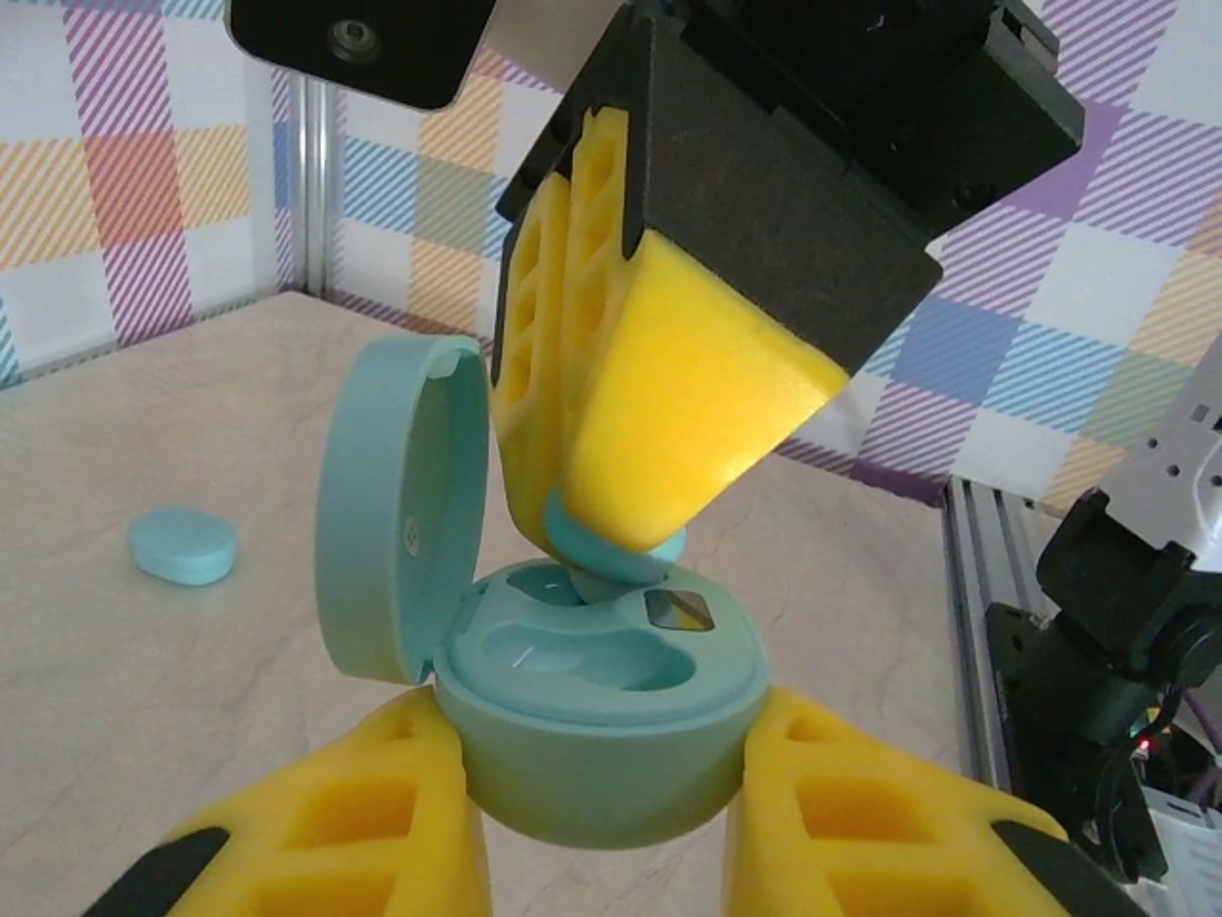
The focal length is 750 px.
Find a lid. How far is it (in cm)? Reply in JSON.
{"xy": [426, 469], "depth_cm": 10.0}
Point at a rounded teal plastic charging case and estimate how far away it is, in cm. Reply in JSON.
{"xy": [600, 715], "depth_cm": 7.1}
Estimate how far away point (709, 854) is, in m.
0.345
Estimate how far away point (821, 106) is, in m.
0.121
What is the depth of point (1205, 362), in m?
0.359
